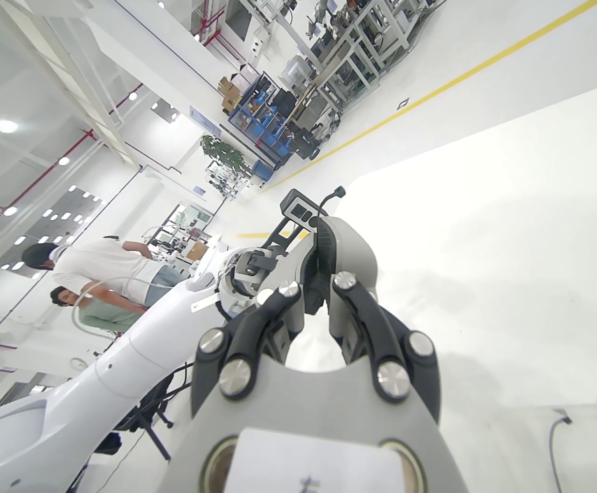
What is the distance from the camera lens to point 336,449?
1.81 inches

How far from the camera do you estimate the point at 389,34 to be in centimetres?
302.8

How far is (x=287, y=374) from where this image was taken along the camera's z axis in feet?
0.20

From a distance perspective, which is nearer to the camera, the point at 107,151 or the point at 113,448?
the point at 113,448

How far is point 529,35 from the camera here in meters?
1.45

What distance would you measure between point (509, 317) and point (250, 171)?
5579mm

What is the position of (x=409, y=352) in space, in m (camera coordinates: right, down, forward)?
(0.030, 0.040, 0.067)

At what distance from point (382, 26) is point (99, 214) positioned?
746.1 centimetres

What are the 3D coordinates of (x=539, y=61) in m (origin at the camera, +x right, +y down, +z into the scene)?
(1.356, -1.025, 1.249)

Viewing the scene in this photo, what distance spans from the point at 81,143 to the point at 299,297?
331.12 inches

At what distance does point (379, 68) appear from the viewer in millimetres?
3293

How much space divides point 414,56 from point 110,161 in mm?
7544

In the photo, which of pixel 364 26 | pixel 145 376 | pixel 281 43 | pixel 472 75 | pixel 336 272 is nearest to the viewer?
pixel 336 272

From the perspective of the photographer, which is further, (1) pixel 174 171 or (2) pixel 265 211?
(1) pixel 174 171

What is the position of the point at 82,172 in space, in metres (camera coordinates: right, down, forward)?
(-6.065, -1.513, 5.375)

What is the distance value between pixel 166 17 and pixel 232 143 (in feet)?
7.76

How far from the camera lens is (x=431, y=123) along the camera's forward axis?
5.542 ft

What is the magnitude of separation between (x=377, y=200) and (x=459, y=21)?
131.77 inches

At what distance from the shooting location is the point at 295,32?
3398 millimetres

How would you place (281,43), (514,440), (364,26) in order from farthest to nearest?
(281,43), (364,26), (514,440)

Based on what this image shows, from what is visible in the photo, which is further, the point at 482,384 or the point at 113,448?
the point at 113,448

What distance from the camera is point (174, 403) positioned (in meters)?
2.37

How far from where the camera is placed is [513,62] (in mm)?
1409
